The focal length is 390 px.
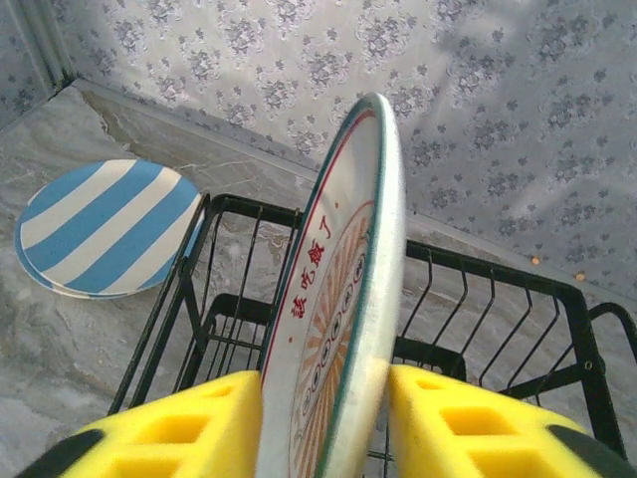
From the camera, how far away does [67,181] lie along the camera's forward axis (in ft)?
1.58

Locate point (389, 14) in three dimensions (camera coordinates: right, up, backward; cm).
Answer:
(7.8, 25.0, -42.9)

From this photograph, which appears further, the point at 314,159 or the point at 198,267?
the point at 314,159

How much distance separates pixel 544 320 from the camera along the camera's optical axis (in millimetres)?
559

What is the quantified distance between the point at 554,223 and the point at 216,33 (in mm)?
552

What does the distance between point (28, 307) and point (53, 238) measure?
3.11 inches

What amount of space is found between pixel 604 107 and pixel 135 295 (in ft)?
1.90

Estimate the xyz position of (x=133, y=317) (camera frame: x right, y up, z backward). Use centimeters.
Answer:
(-21.3, -8.9, -44.3)

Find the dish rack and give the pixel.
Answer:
(199, 254)

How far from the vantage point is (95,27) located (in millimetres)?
565

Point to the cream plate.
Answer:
(348,229)

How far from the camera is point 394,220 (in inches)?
3.10

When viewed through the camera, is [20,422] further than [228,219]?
No

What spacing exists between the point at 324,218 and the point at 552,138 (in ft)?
1.32

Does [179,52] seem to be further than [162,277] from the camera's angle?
Yes

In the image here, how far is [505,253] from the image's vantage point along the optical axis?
627mm

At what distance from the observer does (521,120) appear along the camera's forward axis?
0.47m

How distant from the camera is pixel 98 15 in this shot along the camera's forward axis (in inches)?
21.53

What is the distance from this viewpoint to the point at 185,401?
0.240 ft
